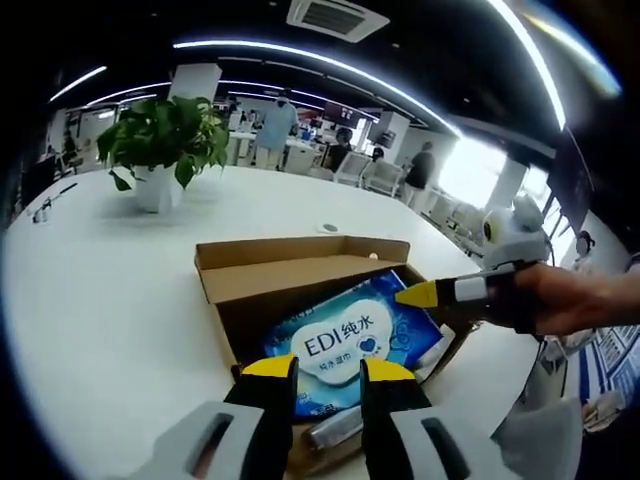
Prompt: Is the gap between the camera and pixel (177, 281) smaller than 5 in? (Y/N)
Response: N

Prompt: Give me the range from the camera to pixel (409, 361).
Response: 181 mm

